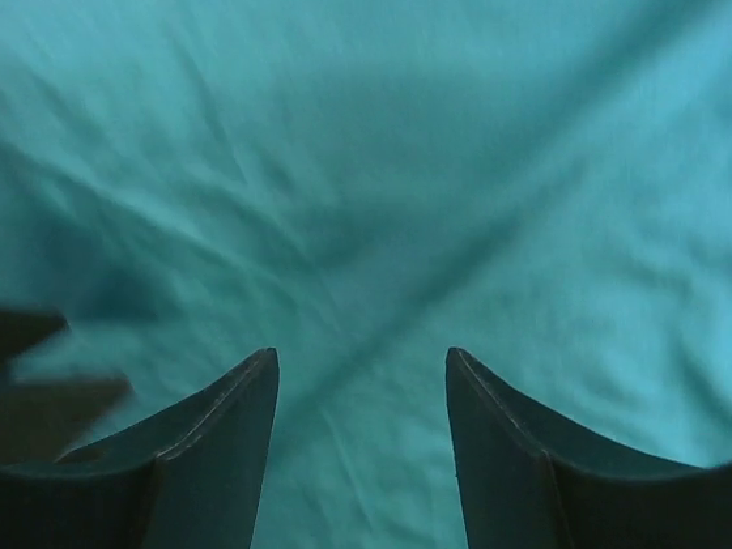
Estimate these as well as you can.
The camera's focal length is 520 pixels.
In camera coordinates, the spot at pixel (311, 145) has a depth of 19.8 cm.
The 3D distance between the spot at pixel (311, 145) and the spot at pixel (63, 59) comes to 10.4 cm.
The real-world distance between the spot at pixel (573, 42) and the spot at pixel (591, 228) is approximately 6.5 cm.
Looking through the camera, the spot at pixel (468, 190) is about 19.4 cm away.
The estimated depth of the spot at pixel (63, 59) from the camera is 20.2 cm.
